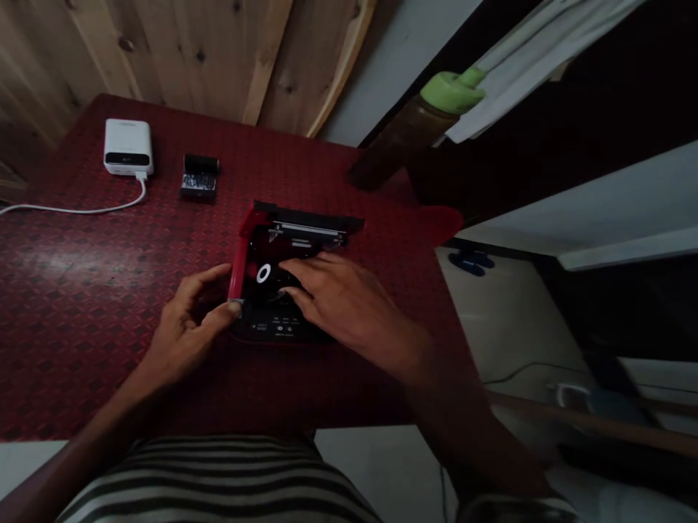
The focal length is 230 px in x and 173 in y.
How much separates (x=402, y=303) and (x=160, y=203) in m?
0.46

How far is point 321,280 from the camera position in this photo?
7.94 inches

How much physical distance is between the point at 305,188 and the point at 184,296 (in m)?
0.38

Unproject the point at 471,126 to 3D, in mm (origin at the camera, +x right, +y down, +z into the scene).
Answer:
(296, -472, 774)

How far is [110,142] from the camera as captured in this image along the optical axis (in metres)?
0.26

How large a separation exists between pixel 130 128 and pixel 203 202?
0.666ft

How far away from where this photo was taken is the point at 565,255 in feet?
7.89

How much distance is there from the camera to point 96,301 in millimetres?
200

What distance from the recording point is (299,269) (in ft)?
0.72

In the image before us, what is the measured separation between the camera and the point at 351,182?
54.1cm

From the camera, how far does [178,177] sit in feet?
1.08

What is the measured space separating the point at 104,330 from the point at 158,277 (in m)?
0.10

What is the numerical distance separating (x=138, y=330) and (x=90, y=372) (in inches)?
2.75

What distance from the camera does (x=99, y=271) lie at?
0.21 metres

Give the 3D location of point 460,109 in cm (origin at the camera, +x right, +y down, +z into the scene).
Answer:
(14.6, -28.9, 41.5)

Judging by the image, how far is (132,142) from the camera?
0.904 feet

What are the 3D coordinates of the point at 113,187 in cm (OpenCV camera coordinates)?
(-35.6, -15.6, 26.0)
